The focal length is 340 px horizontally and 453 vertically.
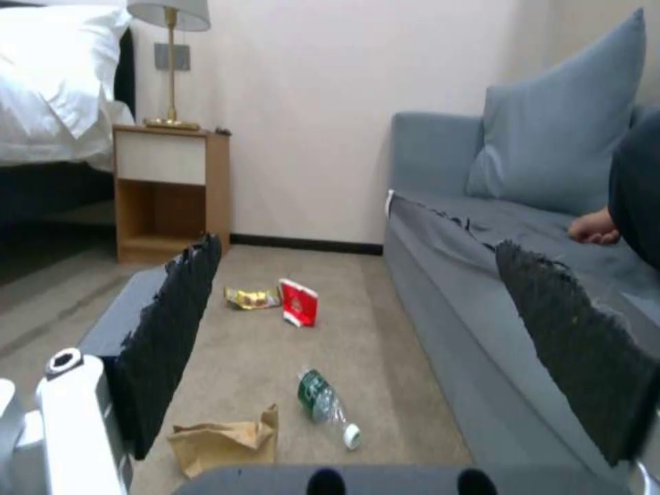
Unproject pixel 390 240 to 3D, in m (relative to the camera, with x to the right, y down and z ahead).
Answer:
(0.254, -0.029, 1.437)

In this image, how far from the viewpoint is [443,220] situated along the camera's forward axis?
87.5 centimetres

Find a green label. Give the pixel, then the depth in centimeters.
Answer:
(311, 389), 69.3 centimeters

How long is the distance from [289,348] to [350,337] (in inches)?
7.73

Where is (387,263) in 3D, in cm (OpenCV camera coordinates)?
(25.7, 4.9, 152.5)

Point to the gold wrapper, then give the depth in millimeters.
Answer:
[251,298], 1190 millimeters

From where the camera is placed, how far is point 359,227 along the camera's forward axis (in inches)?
72.09

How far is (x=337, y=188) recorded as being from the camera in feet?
5.908

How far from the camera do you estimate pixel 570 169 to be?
111.3 centimetres

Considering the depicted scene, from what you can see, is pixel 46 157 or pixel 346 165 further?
pixel 346 165

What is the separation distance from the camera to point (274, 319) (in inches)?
43.35

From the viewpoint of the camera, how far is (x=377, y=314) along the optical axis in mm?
1189

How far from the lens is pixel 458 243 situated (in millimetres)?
743

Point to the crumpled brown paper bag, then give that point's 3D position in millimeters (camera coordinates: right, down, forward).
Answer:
(224, 439), at (-179, 240, 561)

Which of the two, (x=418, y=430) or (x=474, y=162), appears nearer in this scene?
(x=418, y=430)

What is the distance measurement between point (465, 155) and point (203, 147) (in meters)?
1.193

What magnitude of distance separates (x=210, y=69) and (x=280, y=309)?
1.110 metres

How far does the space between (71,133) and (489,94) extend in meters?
1.713

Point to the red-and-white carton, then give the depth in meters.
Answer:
(298,302), 1.089 meters

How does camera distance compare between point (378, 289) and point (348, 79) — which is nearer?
point (378, 289)

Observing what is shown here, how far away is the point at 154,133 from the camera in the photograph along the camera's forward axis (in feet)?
4.456
